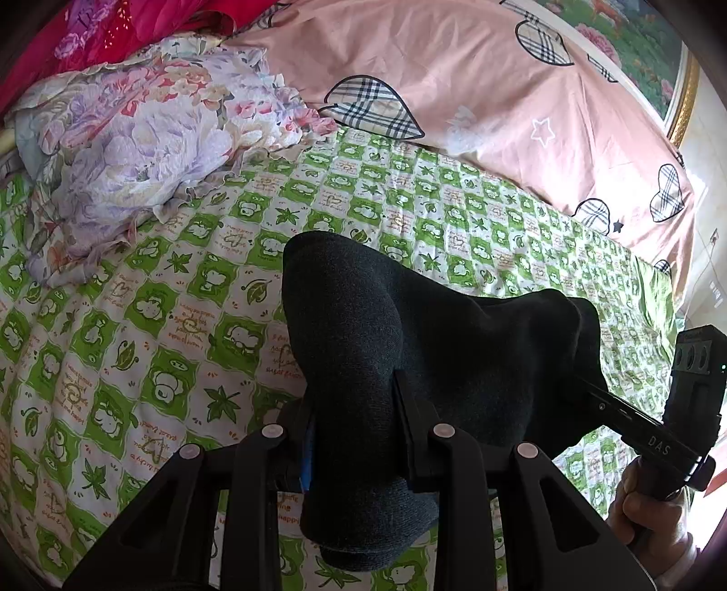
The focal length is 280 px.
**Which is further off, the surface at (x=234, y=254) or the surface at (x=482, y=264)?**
It's the surface at (x=482, y=264).

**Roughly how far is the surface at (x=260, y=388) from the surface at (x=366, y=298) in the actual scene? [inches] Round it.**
Approximately 4 inches.

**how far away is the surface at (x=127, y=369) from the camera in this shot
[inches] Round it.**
Roughly 6 inches.

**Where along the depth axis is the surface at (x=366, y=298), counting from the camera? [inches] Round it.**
That's 5 inches.

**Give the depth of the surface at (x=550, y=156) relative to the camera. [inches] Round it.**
Close to 15 inches.

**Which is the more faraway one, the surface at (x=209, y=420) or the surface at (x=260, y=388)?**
That's the surface at (x=260, y=388).

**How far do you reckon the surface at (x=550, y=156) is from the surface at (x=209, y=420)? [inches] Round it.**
roughly 24 inches

